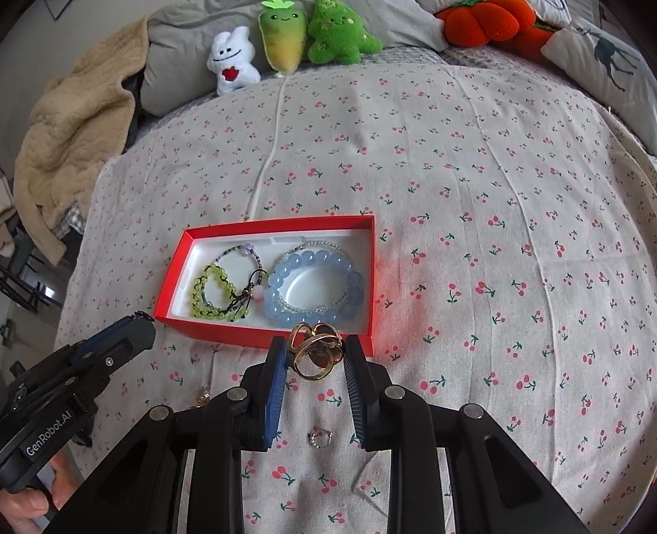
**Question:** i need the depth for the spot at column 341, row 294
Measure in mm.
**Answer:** That's 190 mm.

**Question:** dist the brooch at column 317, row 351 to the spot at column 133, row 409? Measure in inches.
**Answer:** Looks like 10.0 in.

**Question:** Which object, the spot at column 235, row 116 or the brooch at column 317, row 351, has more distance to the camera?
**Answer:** The spot at column 235, row 116.

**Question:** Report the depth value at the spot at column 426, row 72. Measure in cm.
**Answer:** It's roughly 33.1 cm from the lens.

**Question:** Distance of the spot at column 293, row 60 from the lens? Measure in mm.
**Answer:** I'd estimate 467 mm.

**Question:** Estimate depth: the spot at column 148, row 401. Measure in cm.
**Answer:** About 20.4 cm from the camera.

